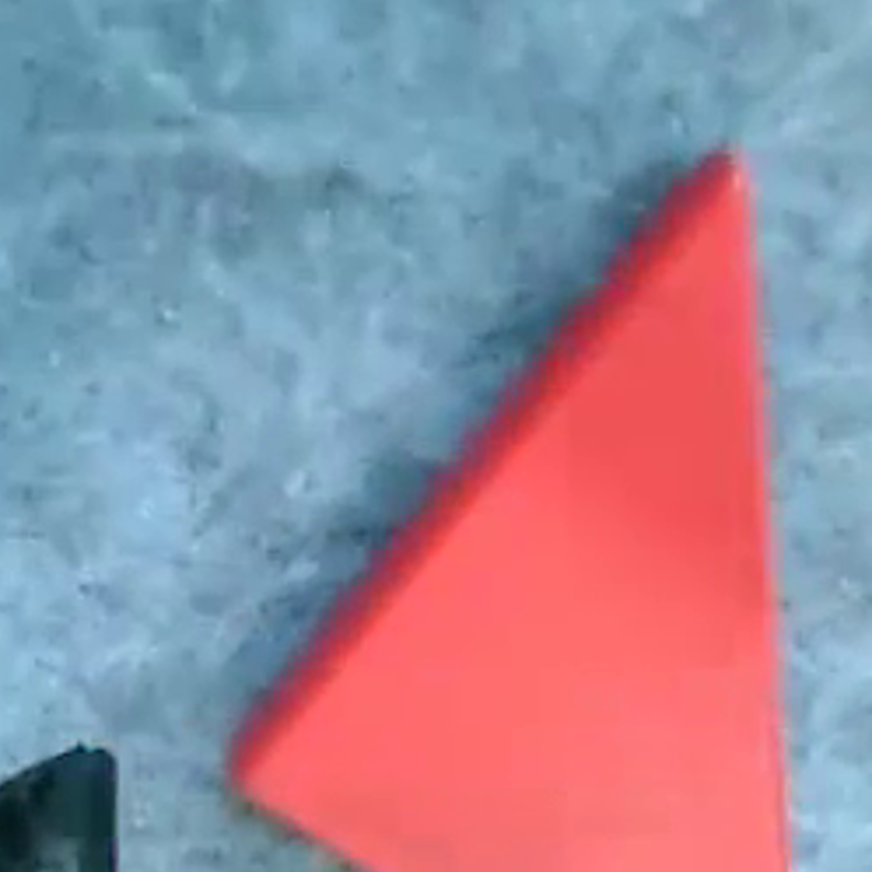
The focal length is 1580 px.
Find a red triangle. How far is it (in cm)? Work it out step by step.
Position in the image: (530, 726)
Endpoints: (296, 669), (775, 641)
Span in the image = √((775 - 296)² + (669 - 641)²) = 480 px
True span ≈ 4.2 cm
Distance from the camera = focal length · true span / span in the image = 1580 · 4.2 / 480 = 13.8 cm
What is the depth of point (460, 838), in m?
0.14
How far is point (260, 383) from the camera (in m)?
0.14
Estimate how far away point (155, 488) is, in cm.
13.8
